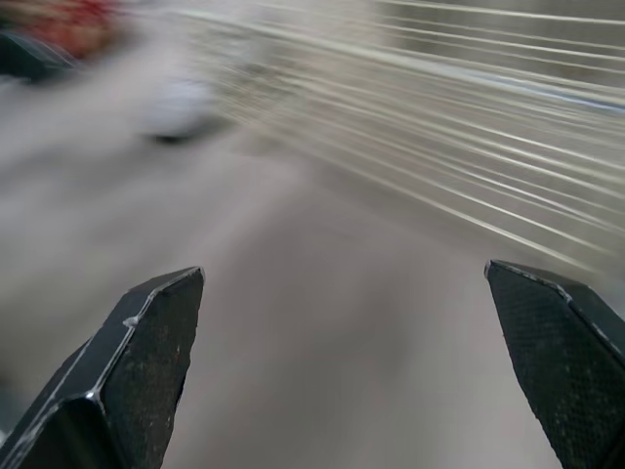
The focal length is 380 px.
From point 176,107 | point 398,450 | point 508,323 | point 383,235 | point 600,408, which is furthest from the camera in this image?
point 176,107

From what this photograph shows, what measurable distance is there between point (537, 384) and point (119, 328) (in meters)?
0.082

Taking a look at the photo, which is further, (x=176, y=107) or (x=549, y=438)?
(x=176, y=107)

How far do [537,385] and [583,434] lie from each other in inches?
0.52

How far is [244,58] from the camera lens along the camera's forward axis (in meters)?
0.399

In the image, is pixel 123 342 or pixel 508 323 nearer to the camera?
pixel 123 342

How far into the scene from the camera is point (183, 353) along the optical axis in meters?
0.086

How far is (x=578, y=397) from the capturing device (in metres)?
0.066

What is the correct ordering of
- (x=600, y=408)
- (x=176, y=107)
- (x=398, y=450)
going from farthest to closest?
(x=176, y=107) → (x=398, y=450) → (x=600, y=408)

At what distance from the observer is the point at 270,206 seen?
26.0 centimetres

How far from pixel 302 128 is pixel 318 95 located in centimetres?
4.6

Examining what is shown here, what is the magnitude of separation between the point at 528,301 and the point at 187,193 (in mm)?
252

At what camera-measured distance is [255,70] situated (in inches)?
14.97

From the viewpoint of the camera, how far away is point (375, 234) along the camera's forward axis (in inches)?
8.95

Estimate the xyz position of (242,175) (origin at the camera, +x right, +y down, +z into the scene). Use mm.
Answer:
(-51, -47, 288)

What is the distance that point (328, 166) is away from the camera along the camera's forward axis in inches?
10.81

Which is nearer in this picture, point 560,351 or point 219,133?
point 560,351

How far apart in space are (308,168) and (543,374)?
0.222 meters

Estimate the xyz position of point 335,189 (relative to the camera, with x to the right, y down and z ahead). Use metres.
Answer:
(0.017, -0.033, 0.258)

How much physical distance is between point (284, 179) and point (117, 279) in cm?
12.9

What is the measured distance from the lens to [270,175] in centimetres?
28.1

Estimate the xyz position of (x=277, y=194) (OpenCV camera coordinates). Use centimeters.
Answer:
(-2.3, -3.0, 26.6)

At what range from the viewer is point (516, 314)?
3.41 inches
